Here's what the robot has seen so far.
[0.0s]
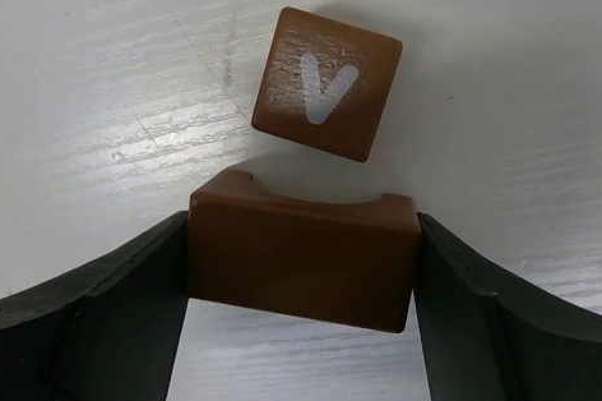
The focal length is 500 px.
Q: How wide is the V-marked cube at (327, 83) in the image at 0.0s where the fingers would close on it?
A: 3.0 cm
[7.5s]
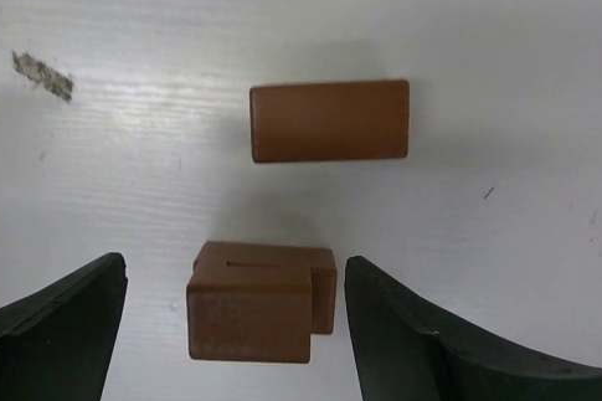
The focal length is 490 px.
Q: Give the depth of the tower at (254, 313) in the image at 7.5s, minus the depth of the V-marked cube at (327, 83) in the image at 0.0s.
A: 5.3 cm
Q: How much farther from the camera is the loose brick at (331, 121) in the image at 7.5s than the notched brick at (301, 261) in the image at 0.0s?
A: 5.6 cm
